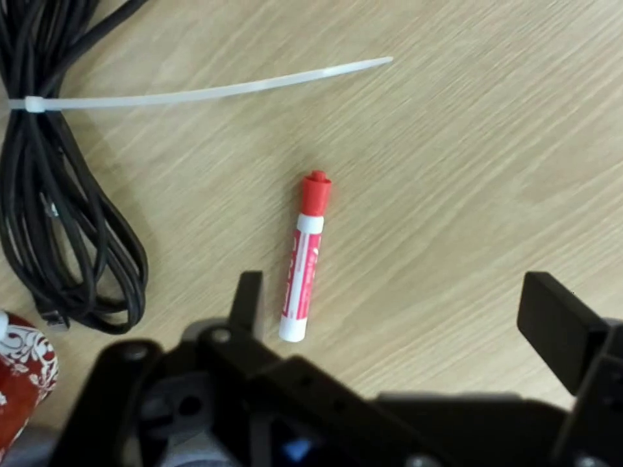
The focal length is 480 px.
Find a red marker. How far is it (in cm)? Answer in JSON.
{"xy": [315, 182], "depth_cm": 29.6}
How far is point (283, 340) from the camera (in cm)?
34.8
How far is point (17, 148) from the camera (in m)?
0.248
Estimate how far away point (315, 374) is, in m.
0.094
